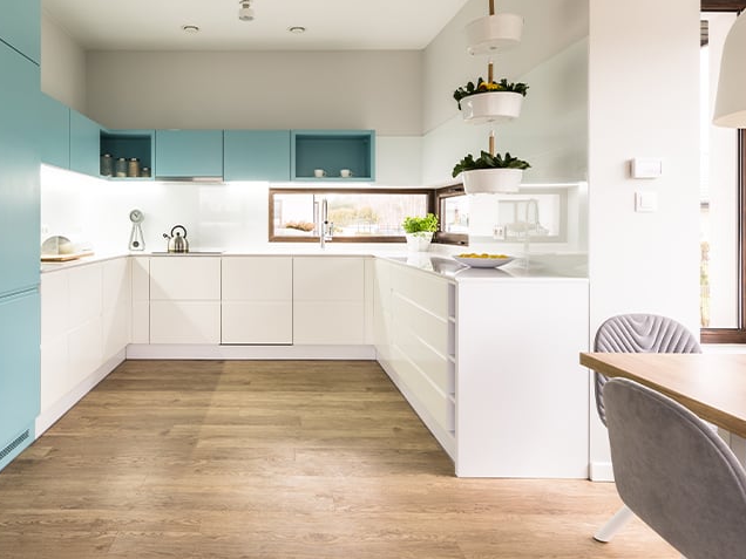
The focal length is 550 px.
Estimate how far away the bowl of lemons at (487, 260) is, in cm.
274.0
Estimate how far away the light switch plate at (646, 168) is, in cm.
238.1
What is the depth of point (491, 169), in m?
2.561
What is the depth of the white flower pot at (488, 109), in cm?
247.9
